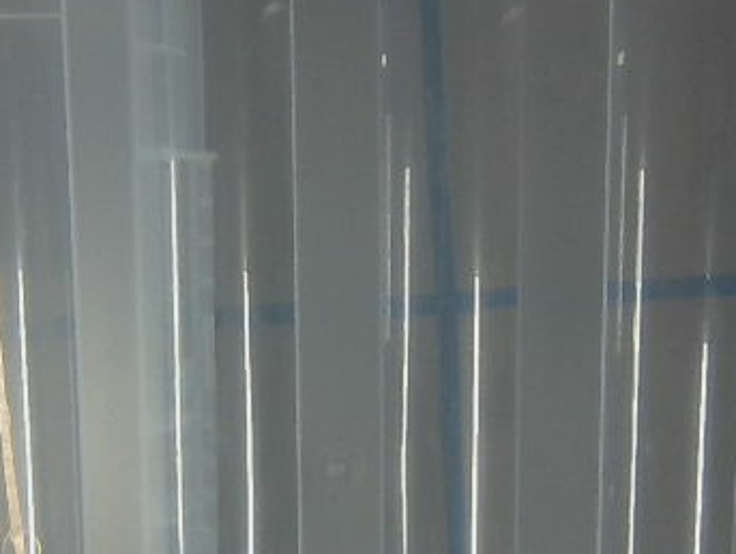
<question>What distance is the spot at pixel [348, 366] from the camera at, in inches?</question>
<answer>About 18.2 inches.</answer>
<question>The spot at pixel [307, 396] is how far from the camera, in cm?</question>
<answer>About 46.5 centimetres.</answer>
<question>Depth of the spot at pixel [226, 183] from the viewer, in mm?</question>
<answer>About 454 millimetres.</answer>
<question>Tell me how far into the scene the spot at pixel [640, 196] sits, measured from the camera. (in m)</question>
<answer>About 0.453 metres.</answer>
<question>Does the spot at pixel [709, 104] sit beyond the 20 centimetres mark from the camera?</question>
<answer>Yes.</answer>
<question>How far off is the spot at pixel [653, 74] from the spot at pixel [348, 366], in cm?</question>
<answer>About 19.2 centimetres.</answer>
